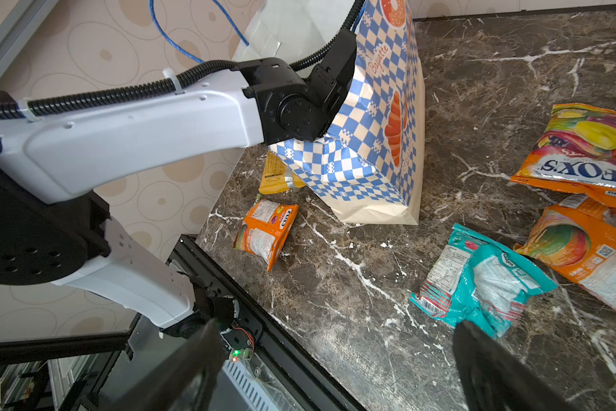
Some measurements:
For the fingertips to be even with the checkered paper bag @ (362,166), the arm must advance 18 centimeters.
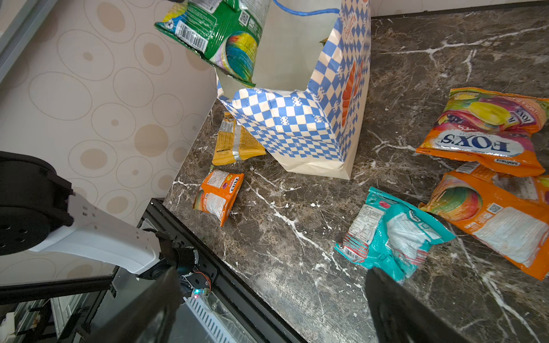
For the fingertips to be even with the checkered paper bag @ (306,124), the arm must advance 18 centimeters.
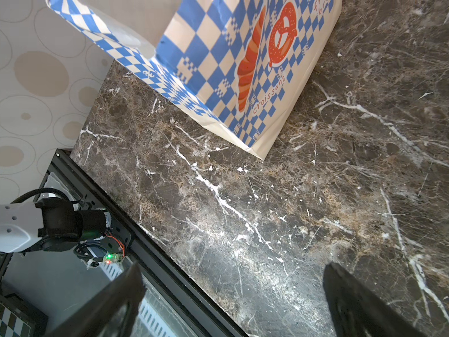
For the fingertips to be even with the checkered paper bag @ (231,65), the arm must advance 8 centimeters.
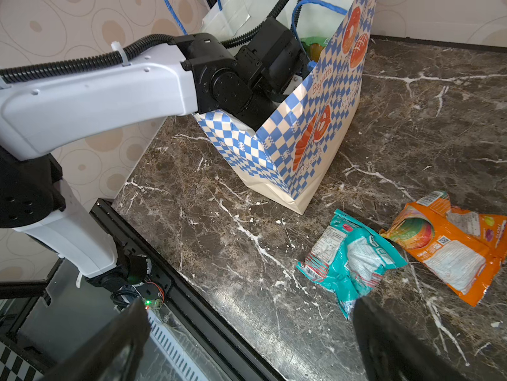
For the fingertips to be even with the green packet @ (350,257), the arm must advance 22 centimeters.
